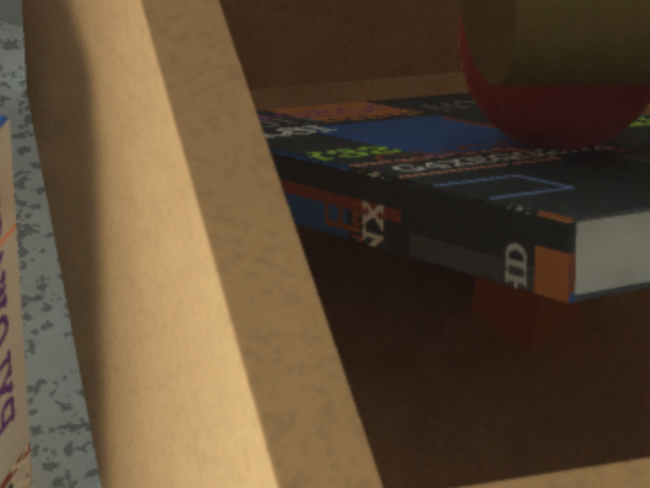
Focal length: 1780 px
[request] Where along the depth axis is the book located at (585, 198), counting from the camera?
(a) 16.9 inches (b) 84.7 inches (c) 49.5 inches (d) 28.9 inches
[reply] (a) 16.9 inches
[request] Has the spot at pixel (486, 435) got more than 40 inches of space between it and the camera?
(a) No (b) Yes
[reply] (a) No
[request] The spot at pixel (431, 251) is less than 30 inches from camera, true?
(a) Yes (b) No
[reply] (a) Yes
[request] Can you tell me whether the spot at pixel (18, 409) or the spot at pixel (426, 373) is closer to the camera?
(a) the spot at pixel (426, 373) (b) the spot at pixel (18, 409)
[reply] (b) the spot at pixel (18, 409)
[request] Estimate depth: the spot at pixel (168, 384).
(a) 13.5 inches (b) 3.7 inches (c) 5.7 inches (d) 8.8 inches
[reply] (a) 13.5 inches
